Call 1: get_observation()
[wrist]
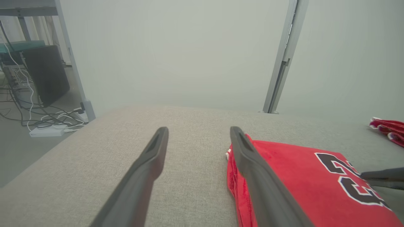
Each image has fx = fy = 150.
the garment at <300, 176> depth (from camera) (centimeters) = 20.5
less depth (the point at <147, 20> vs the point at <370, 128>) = point at <370, 128>
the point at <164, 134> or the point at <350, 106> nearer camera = point at <164, 134>
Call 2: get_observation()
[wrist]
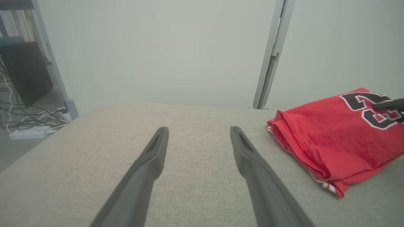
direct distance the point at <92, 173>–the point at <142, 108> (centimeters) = 23.8
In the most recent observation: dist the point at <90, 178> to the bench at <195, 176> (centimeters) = 15.3
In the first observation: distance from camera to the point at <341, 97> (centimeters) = 72.7
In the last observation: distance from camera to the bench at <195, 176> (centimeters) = 22.9
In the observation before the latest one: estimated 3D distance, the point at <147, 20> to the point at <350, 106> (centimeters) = 104.1
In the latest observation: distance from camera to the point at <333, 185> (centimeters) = 21.4
